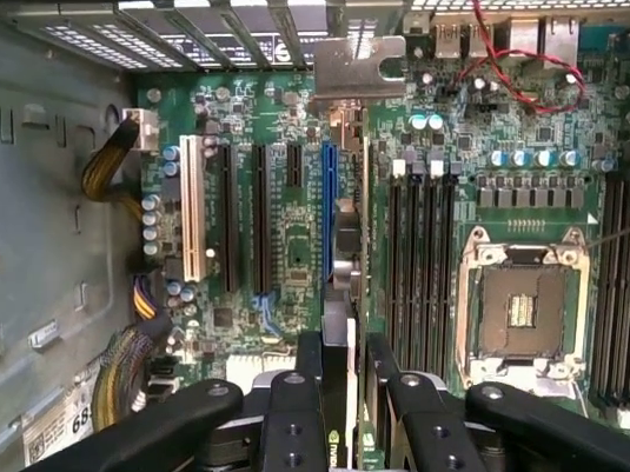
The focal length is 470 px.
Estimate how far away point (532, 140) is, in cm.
26.5
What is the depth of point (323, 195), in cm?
26.7
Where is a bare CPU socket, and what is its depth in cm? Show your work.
Location: (519, 304)
Edges: (519, 357), (524, 268)
Apparent span = √((524 − 519)² + (357 − 268)²) = 89 px
Physical span ≈ 5.5 cm
Depth = focal length × physical span ÷ apparent span = 470 × 5.5 ÷ 89 = 29.0 cm
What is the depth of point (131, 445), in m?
0.083
